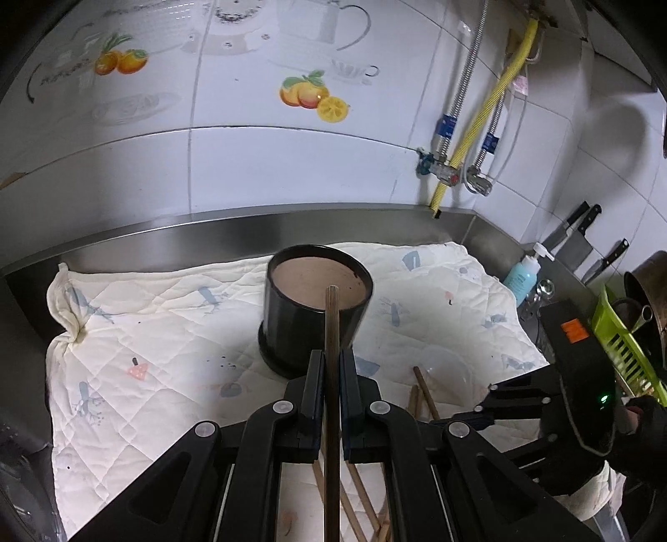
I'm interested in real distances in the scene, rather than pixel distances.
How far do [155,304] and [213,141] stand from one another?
217 millimetres

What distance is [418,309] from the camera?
0.407 m

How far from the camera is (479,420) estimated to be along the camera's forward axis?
166 millimetres

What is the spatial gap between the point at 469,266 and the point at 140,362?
2.088 ft

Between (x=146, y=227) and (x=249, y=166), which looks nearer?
(x=146, y=227)

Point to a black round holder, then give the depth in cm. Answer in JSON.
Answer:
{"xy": [311, 311], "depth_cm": 20.7}

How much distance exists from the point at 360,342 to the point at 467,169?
0.423m

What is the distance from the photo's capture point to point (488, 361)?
0.348 m

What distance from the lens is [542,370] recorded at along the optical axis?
167 millimetres

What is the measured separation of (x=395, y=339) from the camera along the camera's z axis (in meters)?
0.350

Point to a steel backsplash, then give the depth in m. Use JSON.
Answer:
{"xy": [209, 229], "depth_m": 0.279}

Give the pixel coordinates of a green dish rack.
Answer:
[621,342]

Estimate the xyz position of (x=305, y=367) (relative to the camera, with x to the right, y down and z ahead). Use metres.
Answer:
(-0.030, 0.081, 0.261)

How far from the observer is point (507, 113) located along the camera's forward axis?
1.301 ft

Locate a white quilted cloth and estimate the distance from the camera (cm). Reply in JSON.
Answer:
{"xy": [167, 334], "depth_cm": 26.4}

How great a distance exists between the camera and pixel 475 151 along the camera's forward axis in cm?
42.9

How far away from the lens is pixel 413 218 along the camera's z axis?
470mm

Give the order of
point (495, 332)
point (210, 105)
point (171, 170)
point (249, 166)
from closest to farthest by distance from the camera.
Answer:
point (210, 105) → point (171, 170) → point (249, 166) → point (495, 332)

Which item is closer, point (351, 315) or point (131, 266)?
point (351, 315)

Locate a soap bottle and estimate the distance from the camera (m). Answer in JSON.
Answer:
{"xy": [523, 277], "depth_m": 0.465}

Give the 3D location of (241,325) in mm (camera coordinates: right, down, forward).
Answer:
(-116, 46, 306)

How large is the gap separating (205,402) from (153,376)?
0.230 feet

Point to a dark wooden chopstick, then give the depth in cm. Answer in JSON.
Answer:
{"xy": [332, 334], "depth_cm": 12.5}
